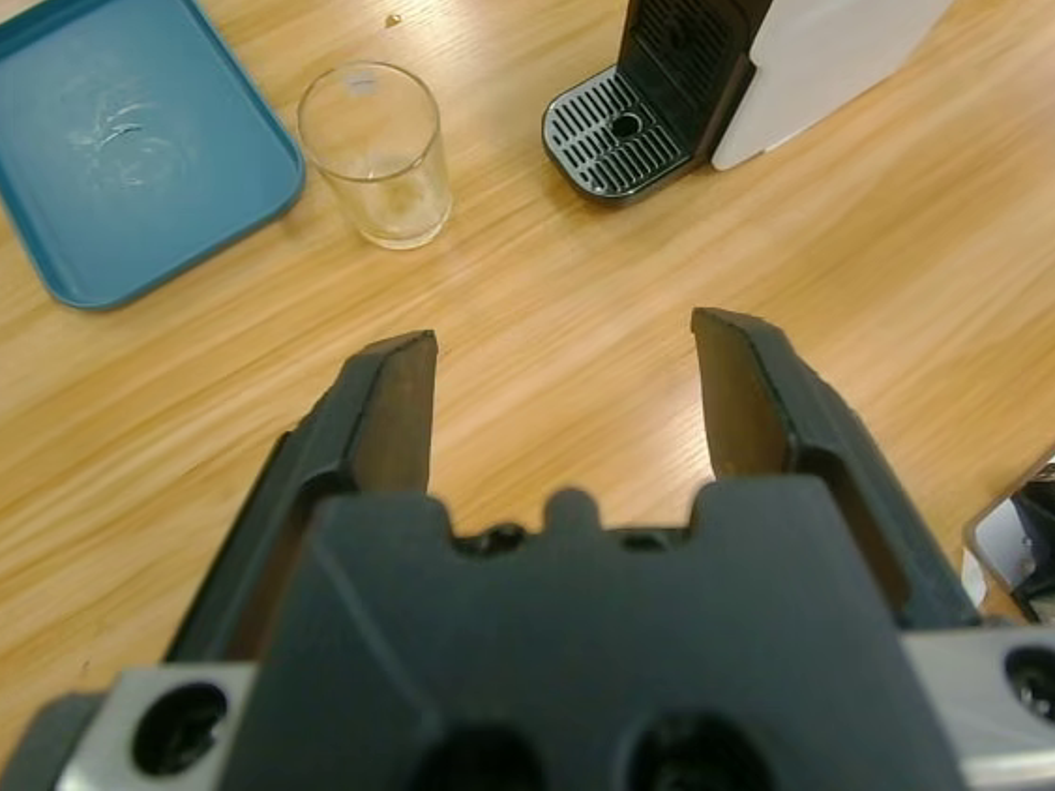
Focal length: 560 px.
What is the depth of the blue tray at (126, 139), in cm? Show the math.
Real size ≈ 17.2 cm
Edges: (2, 199), (237, 63)
Size in the image = √((237 − 2)² + (199 − 63)²) = 272 px
Depth = focal length × real size ÷ size in the image = 560 × 17.2 ÷ 272 = 35.4 cm
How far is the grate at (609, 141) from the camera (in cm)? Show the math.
Real size ≈ 8.2 cm
Edges: (569, 91), (645, 186)
Size in the image = √((645 − 569)² + (186 − 91)²) = 122 px
Depth = focal length × real size ÷ size in the image = 560 × 8.2 ÷ 122 = 37.6 cm
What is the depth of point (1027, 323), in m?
0.368
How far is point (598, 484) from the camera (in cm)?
32.9
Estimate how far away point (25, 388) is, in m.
0.324
